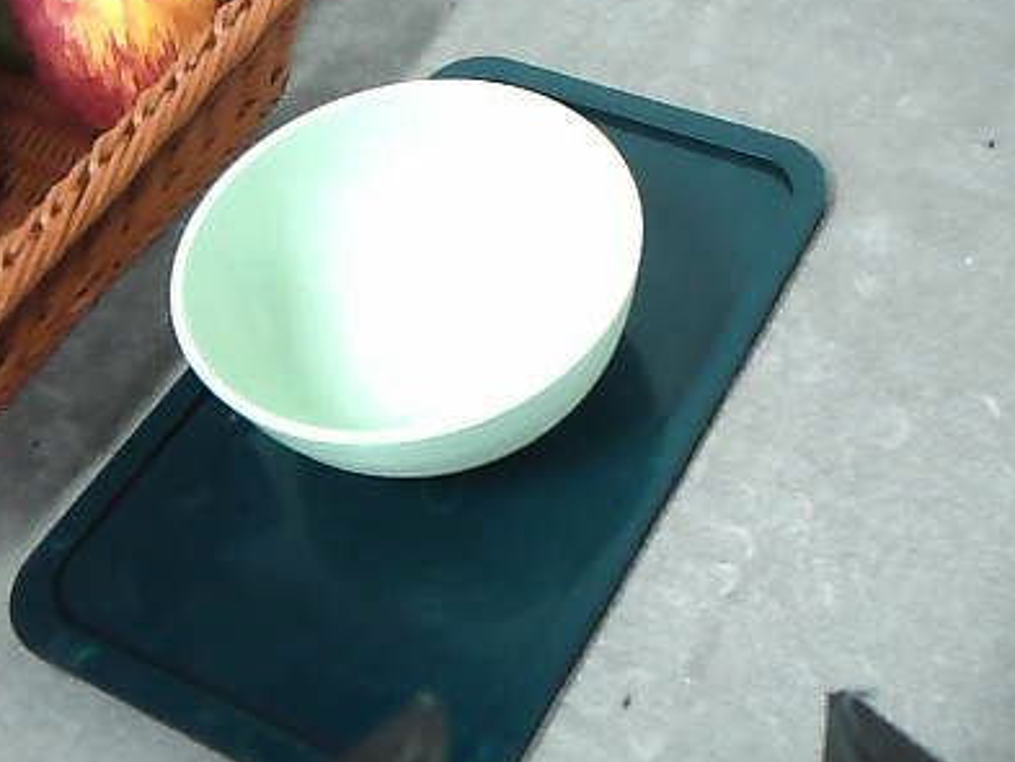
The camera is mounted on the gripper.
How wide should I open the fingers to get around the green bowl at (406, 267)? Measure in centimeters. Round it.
13 cm.
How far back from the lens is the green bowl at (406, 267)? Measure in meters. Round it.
0.38 m.
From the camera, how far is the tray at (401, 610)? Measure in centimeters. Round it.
34 cm.
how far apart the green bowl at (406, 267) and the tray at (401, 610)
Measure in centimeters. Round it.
12 cm.
